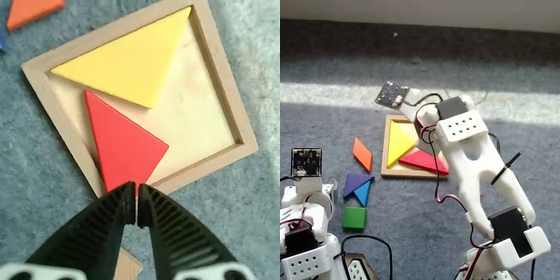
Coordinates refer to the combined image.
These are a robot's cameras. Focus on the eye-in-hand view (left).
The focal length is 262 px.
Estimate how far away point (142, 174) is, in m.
0.18
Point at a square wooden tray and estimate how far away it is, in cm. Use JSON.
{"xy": [228, 87], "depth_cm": 18.0}
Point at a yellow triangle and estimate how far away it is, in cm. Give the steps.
Location: (130, 65)
Edges: (119, 37), (151, 108)
Size in pixels = √((151 - 119)² + (108 - 37)²) = 78 px
Real size ≈ 4.8 cm
Depth = focal length × real size / size in pixels = 262 × 4.8 / 78 = 16.1 cm
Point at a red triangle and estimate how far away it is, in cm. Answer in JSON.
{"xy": [122, 146], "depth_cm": 17.8}
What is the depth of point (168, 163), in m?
0.19
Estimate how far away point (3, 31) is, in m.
0.16
